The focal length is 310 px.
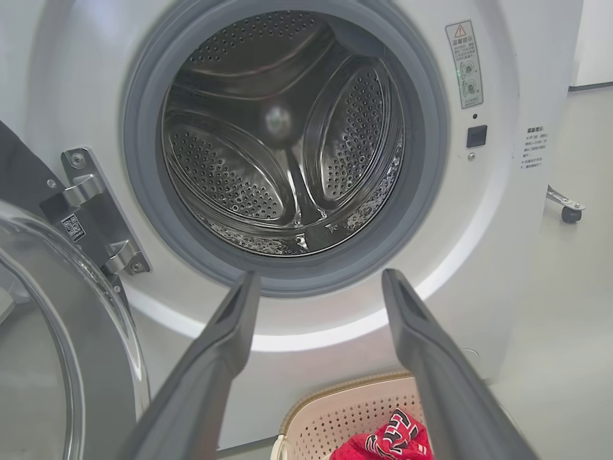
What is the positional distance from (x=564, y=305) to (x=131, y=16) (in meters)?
0.942

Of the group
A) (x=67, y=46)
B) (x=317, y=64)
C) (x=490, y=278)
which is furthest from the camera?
(x=317, y=64)

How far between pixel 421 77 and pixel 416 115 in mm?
41

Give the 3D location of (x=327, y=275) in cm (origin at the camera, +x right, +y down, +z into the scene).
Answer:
(2.9, 6.0, 40.4)

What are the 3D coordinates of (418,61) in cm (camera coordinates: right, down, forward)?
(11.0, -16.5, 30.5)

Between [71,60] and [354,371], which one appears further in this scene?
[354,371]

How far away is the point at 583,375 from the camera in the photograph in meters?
0.536

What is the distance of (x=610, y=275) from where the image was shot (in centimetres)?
74.9

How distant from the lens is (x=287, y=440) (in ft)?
1.361

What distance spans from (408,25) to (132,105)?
0.885 ft

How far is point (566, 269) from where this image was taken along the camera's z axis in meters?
0.796

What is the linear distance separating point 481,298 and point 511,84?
0.930 feet

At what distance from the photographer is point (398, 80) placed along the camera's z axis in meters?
0.333

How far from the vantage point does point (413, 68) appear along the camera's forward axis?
1.007 feet

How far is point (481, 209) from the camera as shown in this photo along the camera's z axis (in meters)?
0.384

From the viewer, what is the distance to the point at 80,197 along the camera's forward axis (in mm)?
300

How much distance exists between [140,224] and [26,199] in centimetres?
11.2

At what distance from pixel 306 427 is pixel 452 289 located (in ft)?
0.979

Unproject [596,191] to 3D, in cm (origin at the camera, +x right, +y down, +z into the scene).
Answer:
(113.2, -15.3, 114.9)

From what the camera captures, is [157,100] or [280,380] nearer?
[157,100]

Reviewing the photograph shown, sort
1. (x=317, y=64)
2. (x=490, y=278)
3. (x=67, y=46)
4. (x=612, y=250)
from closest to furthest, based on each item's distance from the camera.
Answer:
(x=67, y=46)
(x=490, y=278)
(x=317, y=64)
(x=612, y=250)

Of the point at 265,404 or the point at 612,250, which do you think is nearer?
the point at 265,404

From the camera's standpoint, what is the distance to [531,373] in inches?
22.06
